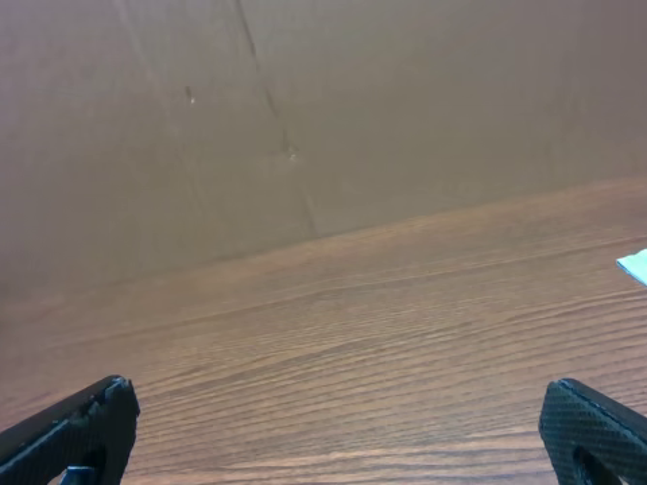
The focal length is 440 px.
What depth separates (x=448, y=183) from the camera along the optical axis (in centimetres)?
59.6

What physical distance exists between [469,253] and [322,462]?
29.1 cm

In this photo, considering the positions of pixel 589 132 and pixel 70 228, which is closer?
pixel 589 132

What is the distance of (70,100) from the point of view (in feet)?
1.912

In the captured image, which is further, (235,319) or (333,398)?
(235,319)

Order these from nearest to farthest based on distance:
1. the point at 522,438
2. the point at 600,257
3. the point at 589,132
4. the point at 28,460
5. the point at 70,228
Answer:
the point at 28,460, the point at 522,438, the point at 600,257, the point at 589,132, the point at 70,228

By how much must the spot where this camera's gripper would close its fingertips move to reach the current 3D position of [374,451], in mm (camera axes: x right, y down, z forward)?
(32, 111, 207)

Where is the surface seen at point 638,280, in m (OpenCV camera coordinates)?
(0.280, 0.034, 0.376)

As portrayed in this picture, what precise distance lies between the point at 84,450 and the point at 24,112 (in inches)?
26.16

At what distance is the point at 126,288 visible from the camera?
26.93 inches

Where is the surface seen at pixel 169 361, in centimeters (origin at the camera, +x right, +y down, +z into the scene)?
(-16.5, 12.8, 47.3)

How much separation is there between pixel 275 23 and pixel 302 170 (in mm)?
185

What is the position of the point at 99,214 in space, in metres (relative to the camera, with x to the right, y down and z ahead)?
(-0.336, -0.042, 0.664)

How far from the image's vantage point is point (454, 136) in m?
0.566

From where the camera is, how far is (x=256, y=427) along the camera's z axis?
352 mm

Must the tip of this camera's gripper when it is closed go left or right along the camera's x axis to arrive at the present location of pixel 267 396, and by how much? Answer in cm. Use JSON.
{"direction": "left", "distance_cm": 5.1}

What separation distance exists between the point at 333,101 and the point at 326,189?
0.395ft

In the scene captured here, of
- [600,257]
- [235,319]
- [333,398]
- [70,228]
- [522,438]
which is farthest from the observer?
[70,228]

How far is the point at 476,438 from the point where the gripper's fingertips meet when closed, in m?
0.236

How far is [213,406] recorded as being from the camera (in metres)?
0.390

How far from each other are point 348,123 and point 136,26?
28.2 centimetres

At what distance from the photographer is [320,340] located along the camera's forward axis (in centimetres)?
43.2

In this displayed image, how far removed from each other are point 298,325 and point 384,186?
0.245m

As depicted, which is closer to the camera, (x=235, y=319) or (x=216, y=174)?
(x=235, y=319)

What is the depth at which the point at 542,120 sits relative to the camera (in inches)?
21.49

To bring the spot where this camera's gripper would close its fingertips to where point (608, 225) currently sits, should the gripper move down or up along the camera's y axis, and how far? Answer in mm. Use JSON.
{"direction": "up", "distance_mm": 53}

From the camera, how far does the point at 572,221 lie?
0.496 metres
